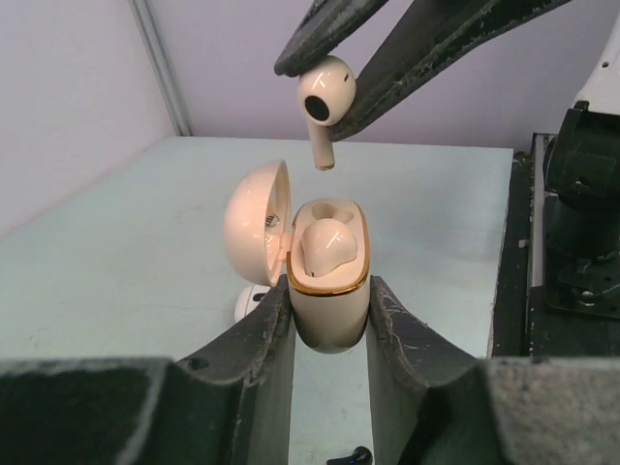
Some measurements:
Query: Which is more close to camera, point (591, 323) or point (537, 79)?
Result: point (591, 323)
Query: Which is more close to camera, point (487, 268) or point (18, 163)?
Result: point (487, 268)
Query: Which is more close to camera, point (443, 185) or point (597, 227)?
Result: point (597, 227)
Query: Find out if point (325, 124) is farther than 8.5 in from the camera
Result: No
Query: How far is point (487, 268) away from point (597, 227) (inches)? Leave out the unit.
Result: 4.3
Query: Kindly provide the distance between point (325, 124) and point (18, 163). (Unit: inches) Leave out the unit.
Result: 28.8
